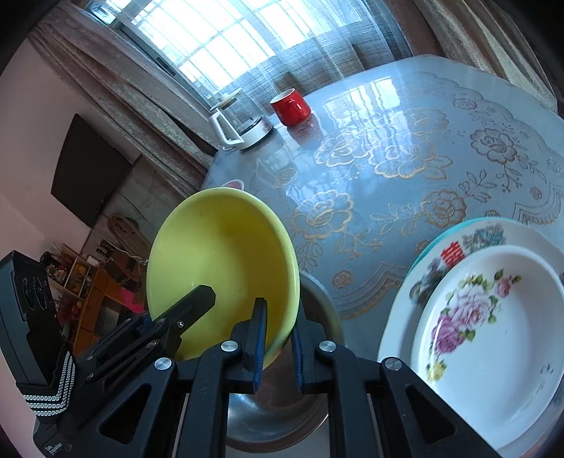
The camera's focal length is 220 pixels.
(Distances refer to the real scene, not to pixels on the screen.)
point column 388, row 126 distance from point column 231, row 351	39.6 centimetres
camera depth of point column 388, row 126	29.9 centimetres
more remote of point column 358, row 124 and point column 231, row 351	point column 358, row 124
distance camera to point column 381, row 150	27.9 centimetres
